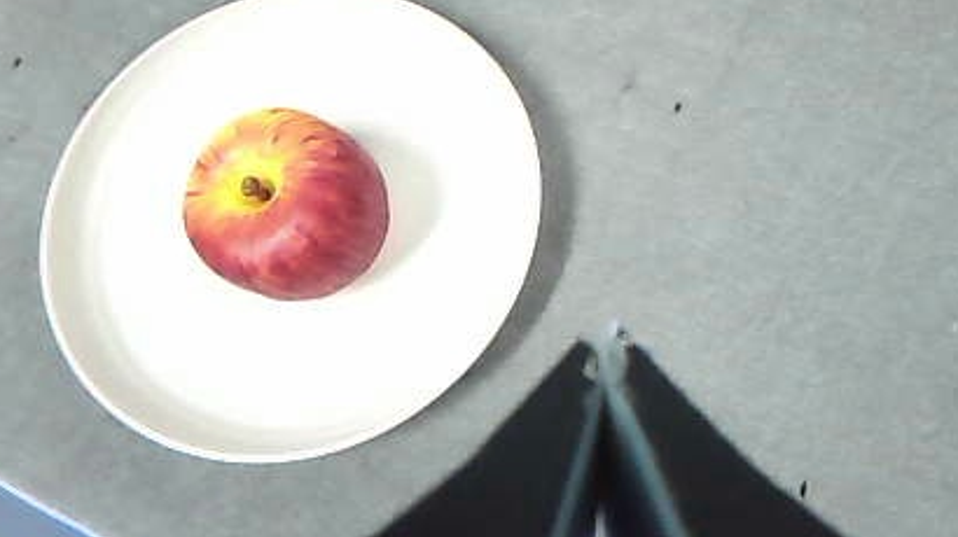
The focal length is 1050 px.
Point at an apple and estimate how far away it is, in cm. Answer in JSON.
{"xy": [283, 204], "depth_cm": 38.2}
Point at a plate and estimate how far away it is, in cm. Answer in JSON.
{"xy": [220, 372], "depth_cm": 41.9}
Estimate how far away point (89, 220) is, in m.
0.446
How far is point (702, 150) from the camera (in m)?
0.455
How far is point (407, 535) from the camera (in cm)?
8.3
